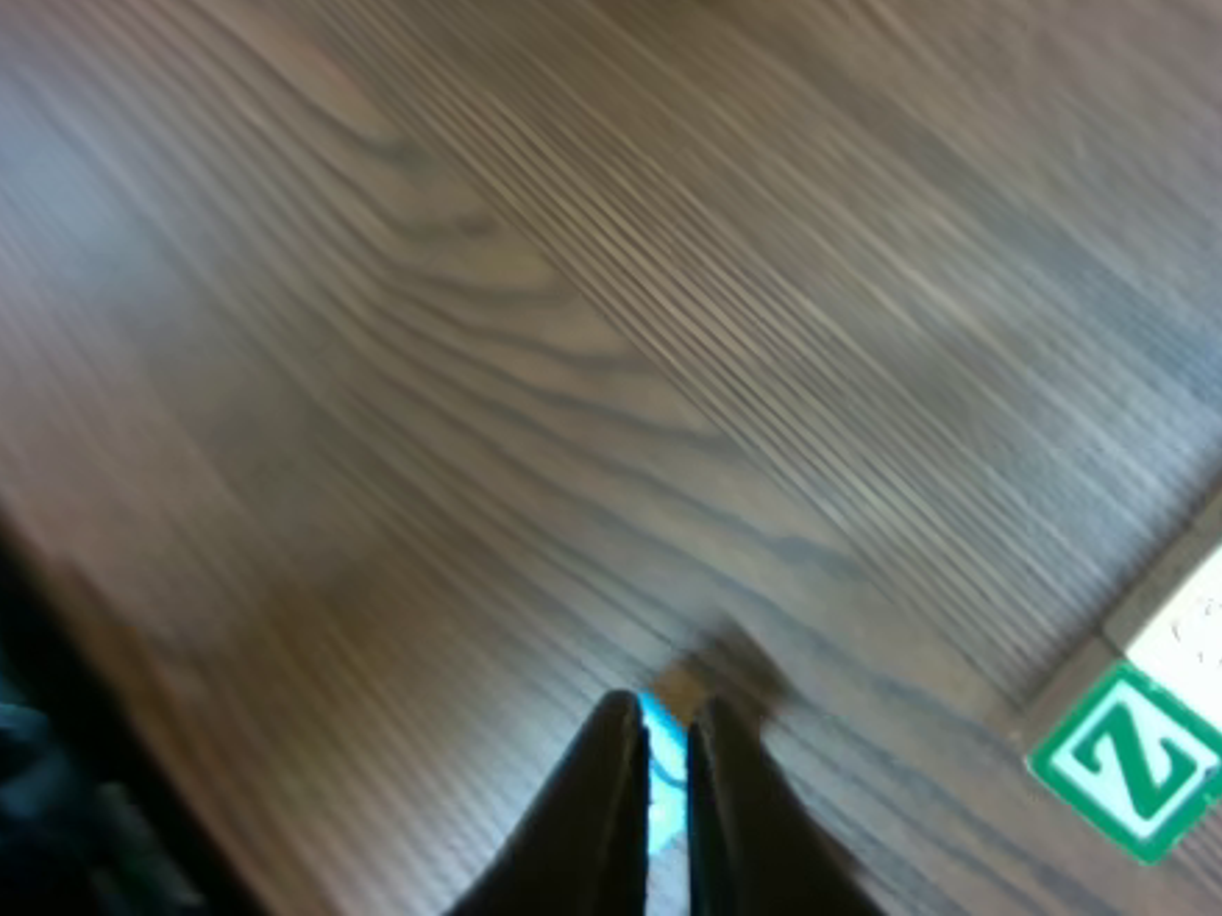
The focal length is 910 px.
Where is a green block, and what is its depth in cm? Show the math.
Location: (1137, 761)
Opposite edges: (1091, 819), (1184, 708)
Span in pixels = √((1184 - 1091)² + (819 - 708)²) = 145 px
Physical span ≈ 2.9 cm
Distance = focal length × physical span / span in pixels = 910 × 2.9 / 145 = 18.2 cm
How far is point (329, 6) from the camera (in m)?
0.28
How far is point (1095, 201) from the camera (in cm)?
21.1
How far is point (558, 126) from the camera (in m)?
0.26
